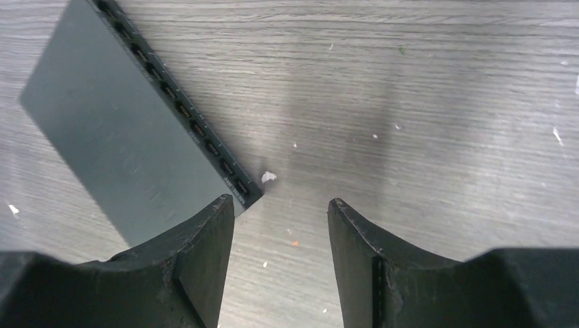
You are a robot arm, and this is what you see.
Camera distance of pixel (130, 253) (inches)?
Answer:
3.1in.
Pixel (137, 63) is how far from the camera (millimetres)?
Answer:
That's 165mm.
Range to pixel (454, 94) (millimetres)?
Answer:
Somewhere near 137mm.
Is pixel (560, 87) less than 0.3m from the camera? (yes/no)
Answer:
Yes.
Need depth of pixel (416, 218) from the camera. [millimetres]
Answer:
I'd say 158mm.
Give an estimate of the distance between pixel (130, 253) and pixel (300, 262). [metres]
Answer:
~0.128m
